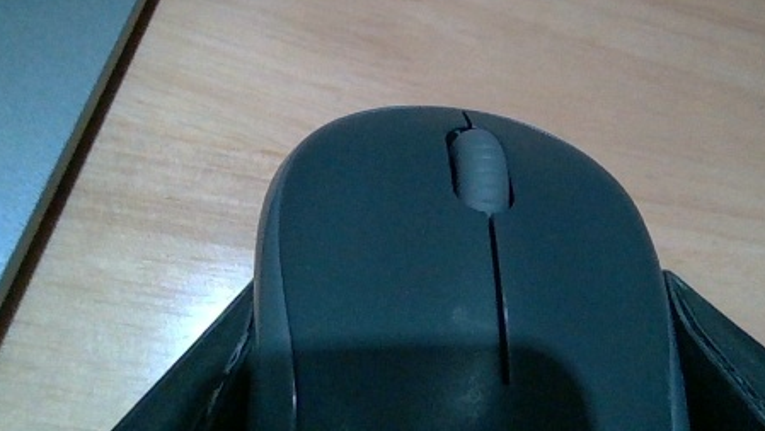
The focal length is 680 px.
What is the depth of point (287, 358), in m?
0.075
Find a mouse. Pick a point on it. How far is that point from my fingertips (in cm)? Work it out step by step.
Where the fingertips would meet: pixel (454, 305), depth ~ 10.0 cm
Mouse: pixel (465, 387), depth ~ 7.3 cm
Ahead = object depth - fingertip depth = 7.3 - 10.0 = -2.7 cm
Right of the fingertips ~ -0.1 cm
Down from the fingertips ~ 0.3 cm
Distance = sqrt(ahead**2 + right**2 + down**2) = sqrt((-2.7)**2 + (-0.1)**2 + 0.3**2) = 2.7 cm
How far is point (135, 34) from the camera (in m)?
0.149
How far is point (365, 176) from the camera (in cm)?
9.2
